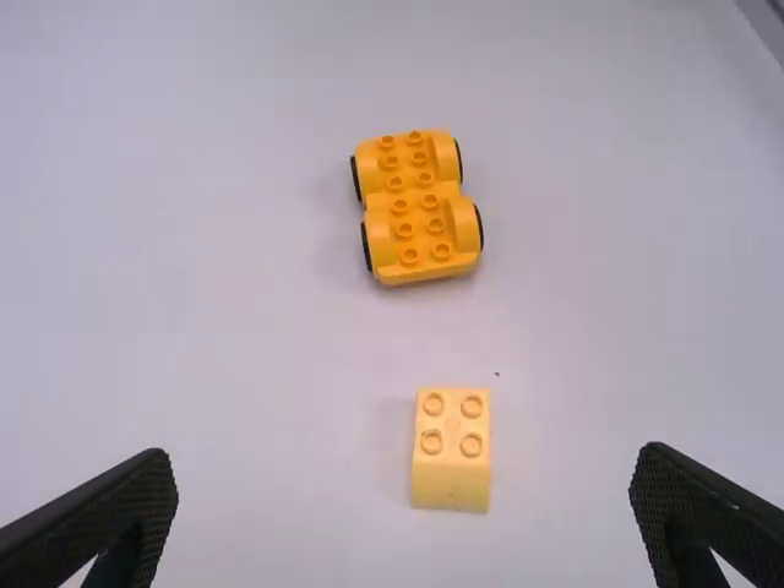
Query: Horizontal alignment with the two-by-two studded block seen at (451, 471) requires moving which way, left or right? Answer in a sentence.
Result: To grasp the two-by-two studded block seen at (451, 471), the jaws have to slide right.
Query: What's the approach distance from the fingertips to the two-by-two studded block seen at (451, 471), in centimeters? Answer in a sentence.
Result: In the gripper's forward direction, the gap from the tips to the two-by-two studded block seen at (451, 471) measures 7.3 centimeters.
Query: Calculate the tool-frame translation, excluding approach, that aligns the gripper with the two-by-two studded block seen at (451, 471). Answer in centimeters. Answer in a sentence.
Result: The gripper should go 1.9 centimeters to the right and 7.5 centimeters down.
